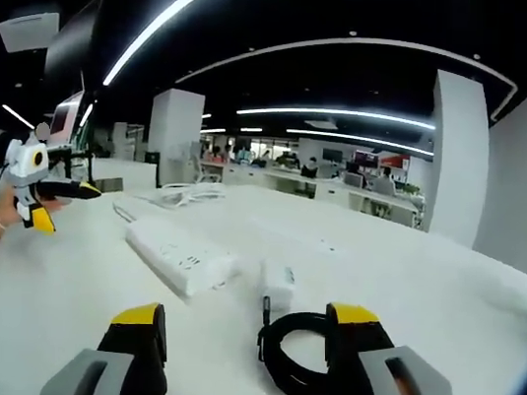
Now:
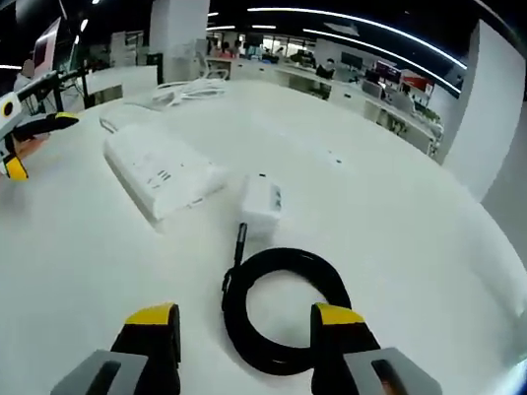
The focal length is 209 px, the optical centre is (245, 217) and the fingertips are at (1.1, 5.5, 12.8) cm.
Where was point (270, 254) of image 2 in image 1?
[292, 317]
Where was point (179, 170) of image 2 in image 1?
[205, 257]
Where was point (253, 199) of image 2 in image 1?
[272, 276]
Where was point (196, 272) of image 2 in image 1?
[229, 336]
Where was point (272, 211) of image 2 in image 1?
[288, 284]
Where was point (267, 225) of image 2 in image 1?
[285, 296]
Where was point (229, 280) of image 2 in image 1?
[262, 338]
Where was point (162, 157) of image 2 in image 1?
[186, 245]
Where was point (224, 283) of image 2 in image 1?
[258, 340]
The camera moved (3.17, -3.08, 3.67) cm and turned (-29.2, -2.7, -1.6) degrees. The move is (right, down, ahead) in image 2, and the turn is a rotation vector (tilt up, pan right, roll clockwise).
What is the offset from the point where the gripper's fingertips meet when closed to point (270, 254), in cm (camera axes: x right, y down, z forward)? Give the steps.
Same point in image 1: (292, 317)
Lens distortion: too large to triangulate
Depth ≈ 15.5 cm
Right of the camera = (x - centre x) · depth / focal length = (270 - 245) · 15.5 / 209 = 1.9 cm
Down from the camera = (y - centre y) · depth / focal length = (254 - 217) · 15.5 / 209 = 2.7 cm
From the fingertips = (right, down, depth) - fingertips = (1.9, 2.7, 15.5) - (1.1, 5.5, 12.8) = (0.8, -2.8, 2.7) cm
Between the fingers? no
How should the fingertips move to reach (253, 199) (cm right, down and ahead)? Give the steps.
Same point in image 1: (272, 276)
Lens distortion: too large to triangulate
Depth ≈ 16.8 cm
Right of the camera = (x - centre x) · depth / focal length = (253 - 245) · 16.8 / 209 = 0.6 cm
Down from the camera = (y - centre y) · depth / focal length = (199 - 217) · 16.8 / 209 = -1.4 cm
From the fingertips = (right, down, depth) - fingertips = (0.6, -1.4, 16.8) - (1.1, 5.5, 12.8) = (-0.5, -6.9, 4.0) cm
Between the fingers? no
